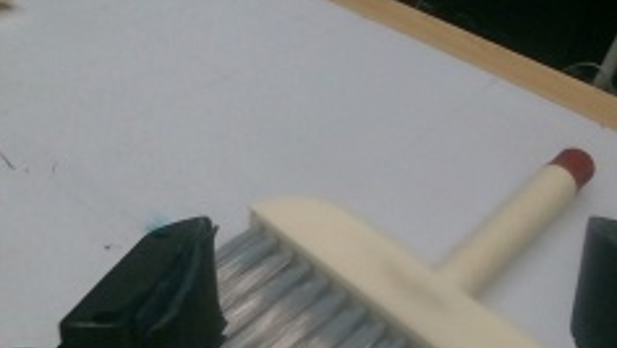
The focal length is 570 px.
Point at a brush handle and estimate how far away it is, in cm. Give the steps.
Pixel: (539, 200)
Endpoints: (505, 205), (535, 234)
Size in pixels = sqrt((535 - 505)^2 + (234 - 205)^2) = 42 px
True size ≈ 2.0 cm
Distance from the camera = focal length * true size / size in pixels = 570 * 2.0 / 42 = 27.1 cm
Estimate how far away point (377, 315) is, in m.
0.214
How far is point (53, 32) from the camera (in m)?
0.358
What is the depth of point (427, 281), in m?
0.221
